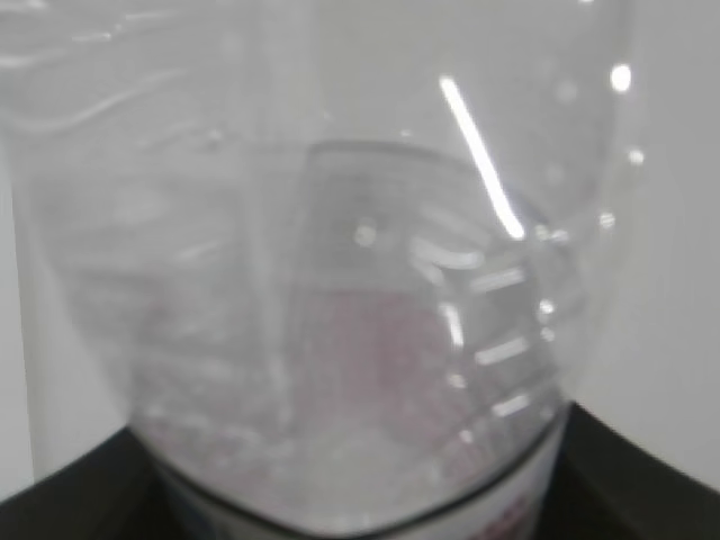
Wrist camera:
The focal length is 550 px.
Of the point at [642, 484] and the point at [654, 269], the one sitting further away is the point at [654, 269].
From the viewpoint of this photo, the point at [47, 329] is 0.406 m away.
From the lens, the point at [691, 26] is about 0.360 m away.
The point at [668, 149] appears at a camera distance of 0.358 m.
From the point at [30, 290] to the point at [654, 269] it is 0.429 m.
